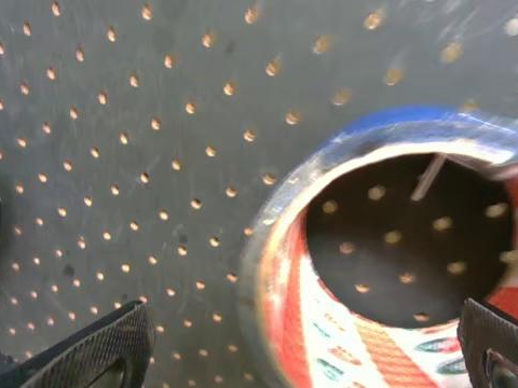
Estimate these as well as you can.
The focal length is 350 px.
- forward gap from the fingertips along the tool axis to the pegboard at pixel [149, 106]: 2.8 inches
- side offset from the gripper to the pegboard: 2.6 inches left
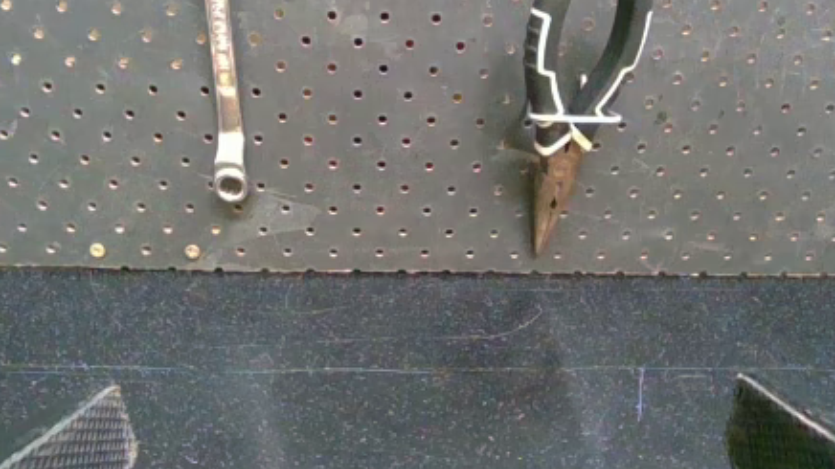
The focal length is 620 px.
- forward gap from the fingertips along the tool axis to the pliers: 8.5 inches
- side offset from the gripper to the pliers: 2.4 inches right
